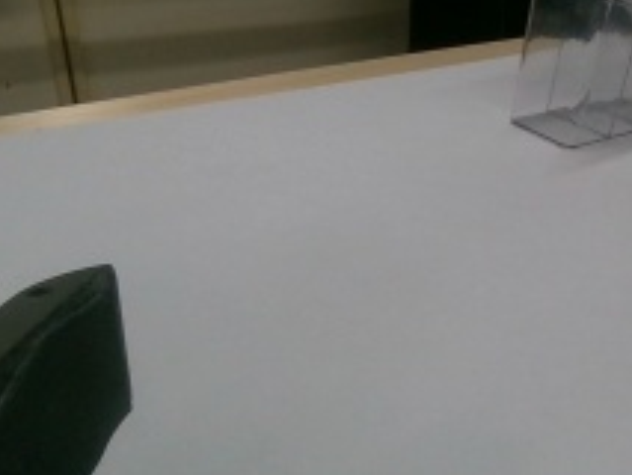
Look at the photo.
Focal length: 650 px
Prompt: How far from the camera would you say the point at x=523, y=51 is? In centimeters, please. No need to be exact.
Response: around 43 cm

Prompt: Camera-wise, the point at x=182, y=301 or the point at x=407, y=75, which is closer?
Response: the point at x=182, y=301

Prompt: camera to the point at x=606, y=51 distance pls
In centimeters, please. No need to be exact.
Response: around 39 cm

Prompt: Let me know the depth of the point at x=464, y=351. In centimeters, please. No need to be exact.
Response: around 25 cm

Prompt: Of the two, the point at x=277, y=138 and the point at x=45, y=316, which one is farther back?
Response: the point at x=277, y=138

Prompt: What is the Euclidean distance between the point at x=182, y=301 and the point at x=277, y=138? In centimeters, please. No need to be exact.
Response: around 18 cm

